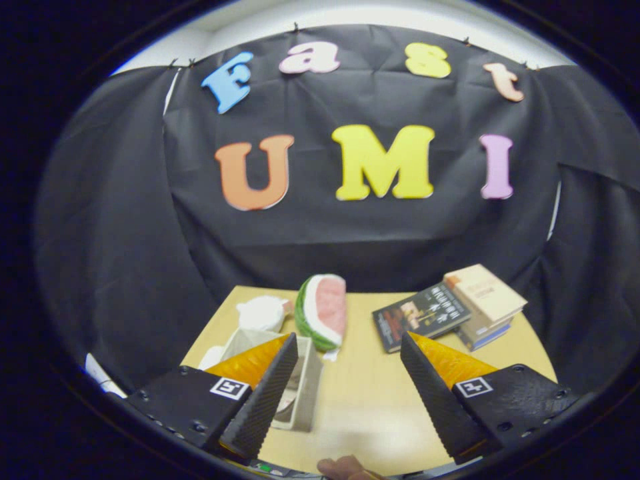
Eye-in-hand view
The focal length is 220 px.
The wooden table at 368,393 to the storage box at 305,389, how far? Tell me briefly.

Approximately 7.0 inches.

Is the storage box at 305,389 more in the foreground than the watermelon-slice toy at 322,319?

yes

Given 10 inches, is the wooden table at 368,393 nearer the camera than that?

no

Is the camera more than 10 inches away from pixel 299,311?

yes

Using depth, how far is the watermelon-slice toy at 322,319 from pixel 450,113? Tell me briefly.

Somewhere around 35.7 inches.

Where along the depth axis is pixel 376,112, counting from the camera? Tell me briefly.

23.5 inches from the camera.

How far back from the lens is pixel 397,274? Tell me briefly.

It's about 32.7 inches away.

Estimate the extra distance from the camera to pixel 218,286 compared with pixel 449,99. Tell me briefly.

About 19.9 inches further away.

